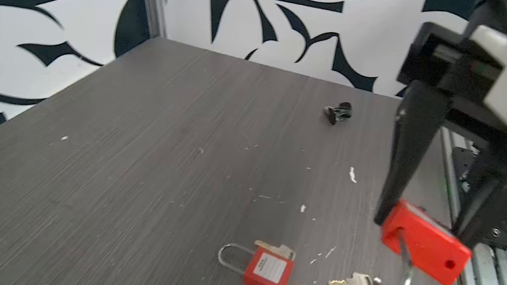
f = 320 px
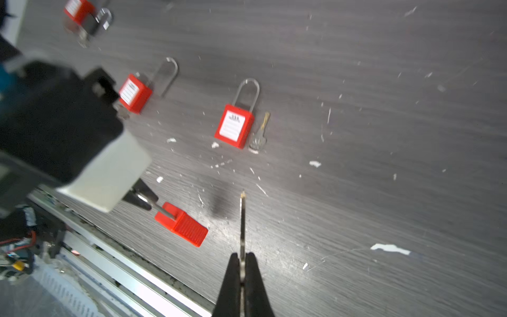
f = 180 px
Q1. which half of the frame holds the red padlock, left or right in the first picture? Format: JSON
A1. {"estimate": "right"}

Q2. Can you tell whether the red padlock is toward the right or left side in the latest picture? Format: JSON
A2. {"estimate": "left"}

